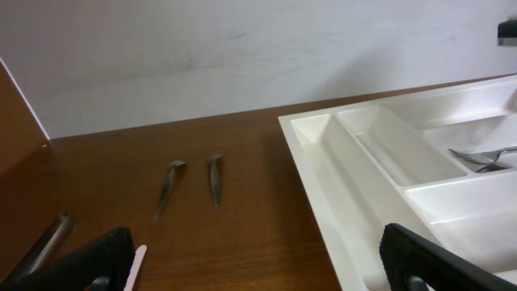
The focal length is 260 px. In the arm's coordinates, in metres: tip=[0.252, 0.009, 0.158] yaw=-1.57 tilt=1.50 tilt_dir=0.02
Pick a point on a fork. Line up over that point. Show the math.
Fork: at (485, 158)
Where the gripper would land: below the image
Error right in the image ≈ 0.291 m
Error up in the image ≈ 0.238 m
Image right, in the arm's axes = (cos(yaw), sin(yaw)) = (cos(-1.57), sin(-1.57)) = (0.001, -1.000)
Image up, in the arm's axes = (-sin(yaw), cos(yaw)) = (1.000, 0.001)
Move = error right × image right + error up × image up = 0.291 × (0.001, -1.000) + 0.238 × (1.000, 0.001) = (0.238, -0.291) m
New position = tip + move = (0.252, 0.009) + (0.238, -0.291) = (0.490, -0.282) m
Length of the move = √(0.238² + (-0.291)²) = 0.376 m
Lined up already (within 0.02 m)? 0.376 ≥ 0.02, so no
